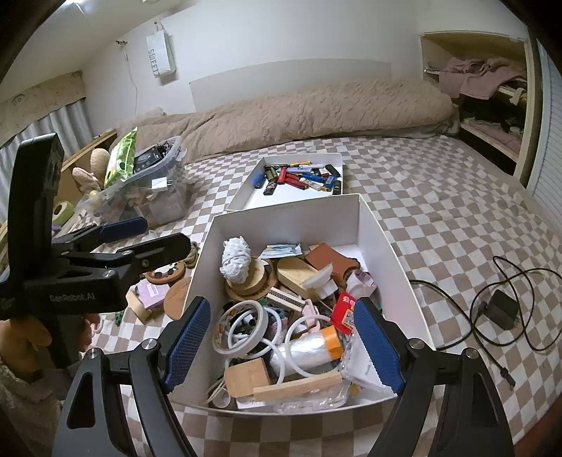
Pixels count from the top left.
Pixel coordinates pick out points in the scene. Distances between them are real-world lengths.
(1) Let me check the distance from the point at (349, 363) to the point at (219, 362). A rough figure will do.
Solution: roughly 0.18 m
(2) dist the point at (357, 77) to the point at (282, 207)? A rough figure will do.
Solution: roughly 1.10 m
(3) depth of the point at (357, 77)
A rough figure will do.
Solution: roughly 0.91 m
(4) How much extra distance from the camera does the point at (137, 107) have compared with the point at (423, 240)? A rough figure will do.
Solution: roughly 0.57 m
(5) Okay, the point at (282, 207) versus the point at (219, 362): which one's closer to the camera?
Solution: the point at (219, 362)
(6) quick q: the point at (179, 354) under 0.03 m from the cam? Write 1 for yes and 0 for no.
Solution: 0
